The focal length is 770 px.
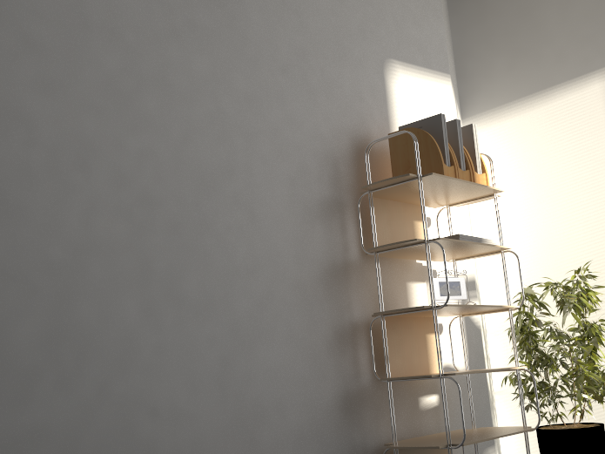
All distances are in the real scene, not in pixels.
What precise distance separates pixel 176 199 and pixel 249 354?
579 mm

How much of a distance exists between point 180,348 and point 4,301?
592 millimetres

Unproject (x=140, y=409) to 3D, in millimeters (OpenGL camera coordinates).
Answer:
(-477, -538, -2255)

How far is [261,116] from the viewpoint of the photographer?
2.89m

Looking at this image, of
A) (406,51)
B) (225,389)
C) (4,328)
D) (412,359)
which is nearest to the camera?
(4,328)

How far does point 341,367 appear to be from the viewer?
296cm

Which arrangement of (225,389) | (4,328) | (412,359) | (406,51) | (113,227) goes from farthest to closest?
1. (406,51)
2. (412,359)
3. (225,389)
4. (113,227)
5. (4,328)

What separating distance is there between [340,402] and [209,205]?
3.02 feet

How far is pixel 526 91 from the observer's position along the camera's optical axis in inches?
186

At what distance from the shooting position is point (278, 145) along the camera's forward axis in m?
2.93

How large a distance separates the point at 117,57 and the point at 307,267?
1035 millimetres

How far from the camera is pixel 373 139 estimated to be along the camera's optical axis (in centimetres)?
341

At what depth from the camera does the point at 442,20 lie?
4.08 meters

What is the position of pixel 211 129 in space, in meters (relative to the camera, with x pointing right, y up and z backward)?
(-0.32, 0.34, -2.69)

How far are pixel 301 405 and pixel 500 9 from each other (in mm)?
3135

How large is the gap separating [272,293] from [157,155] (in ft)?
2.14

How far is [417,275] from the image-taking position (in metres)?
3.46

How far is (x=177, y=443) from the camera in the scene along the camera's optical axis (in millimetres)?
2328

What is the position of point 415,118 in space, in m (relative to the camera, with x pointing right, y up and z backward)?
(0.54, 0.51, -3.70)

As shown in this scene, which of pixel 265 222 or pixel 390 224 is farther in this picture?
pixel 390 224

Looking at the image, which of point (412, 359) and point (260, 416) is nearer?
point (260, 416)

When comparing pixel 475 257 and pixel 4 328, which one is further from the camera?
pixel 475 257

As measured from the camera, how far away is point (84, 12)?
93.7 inches
